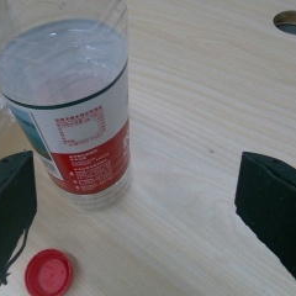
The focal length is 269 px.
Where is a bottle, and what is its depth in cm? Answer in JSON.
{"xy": [79, 123], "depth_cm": 12.2}
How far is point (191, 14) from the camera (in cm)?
34.6
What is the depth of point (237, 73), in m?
0.280
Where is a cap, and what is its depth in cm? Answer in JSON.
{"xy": [48, 273], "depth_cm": 19.1}
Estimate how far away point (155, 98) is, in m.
0.273
